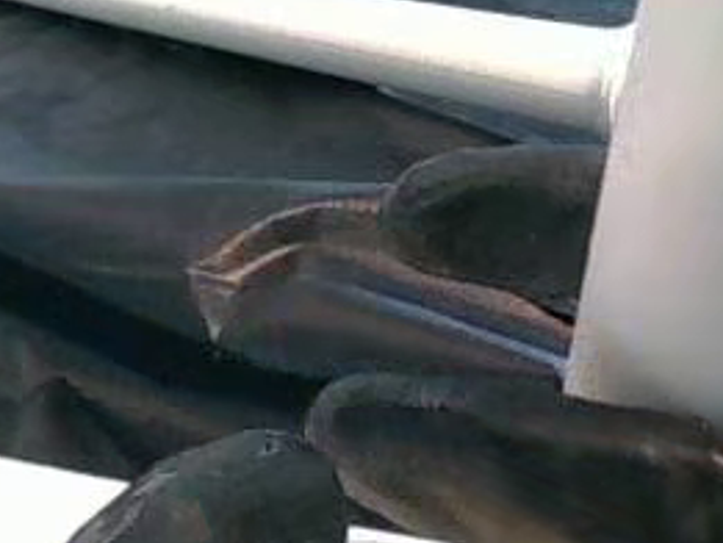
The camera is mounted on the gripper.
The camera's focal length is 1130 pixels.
depth at pixel (619, 236)	13.7cm
true distance pixel (660, 486) to pixel (588, 516)	0.9cm
distance pixel (619, 236) to pixel (704, 322)	1.6cm
Distance (pixel (494, 469), pixel (563, 511))	1.0cm
